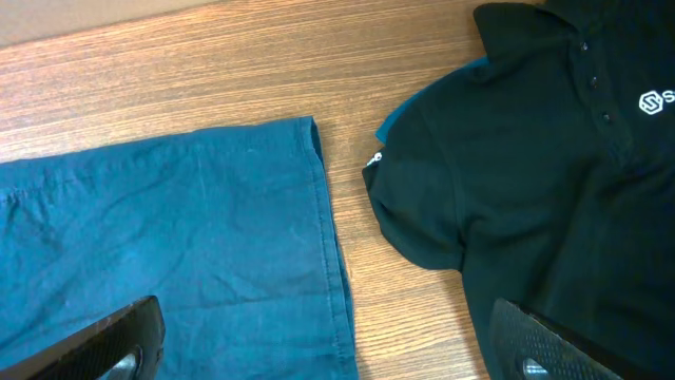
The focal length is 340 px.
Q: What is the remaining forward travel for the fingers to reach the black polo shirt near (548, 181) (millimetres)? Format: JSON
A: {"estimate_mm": 209}
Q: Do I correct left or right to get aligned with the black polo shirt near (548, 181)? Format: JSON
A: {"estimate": "right"}
